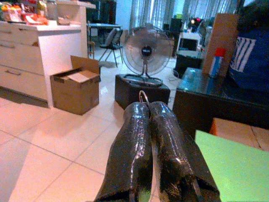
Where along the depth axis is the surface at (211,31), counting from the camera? 105.1 centimeters
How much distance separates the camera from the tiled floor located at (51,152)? 110.2 centimeters
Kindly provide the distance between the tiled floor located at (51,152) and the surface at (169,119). 121.7 centimeters
